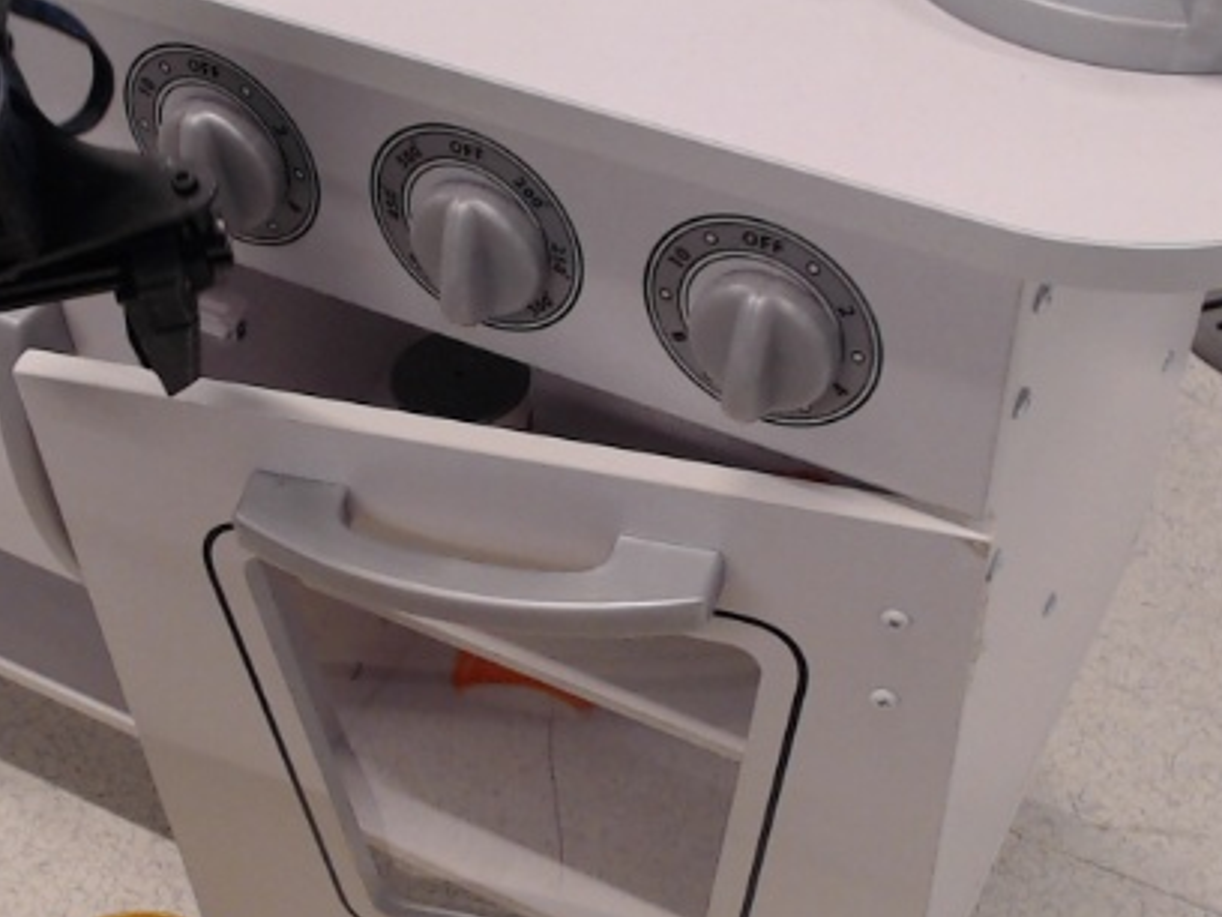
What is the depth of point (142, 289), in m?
0.407
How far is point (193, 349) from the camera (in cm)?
43.4
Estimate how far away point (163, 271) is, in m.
0.407
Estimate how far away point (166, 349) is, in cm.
43.0
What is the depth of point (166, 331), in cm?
42.2
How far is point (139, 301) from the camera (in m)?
0.409
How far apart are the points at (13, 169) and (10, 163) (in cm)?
0.2
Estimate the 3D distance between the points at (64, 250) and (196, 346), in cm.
4.9
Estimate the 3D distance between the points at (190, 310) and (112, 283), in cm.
1.9
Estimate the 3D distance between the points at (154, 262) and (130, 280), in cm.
0.8
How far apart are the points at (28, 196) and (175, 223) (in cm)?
3.1
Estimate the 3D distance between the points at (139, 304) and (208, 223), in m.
0.024
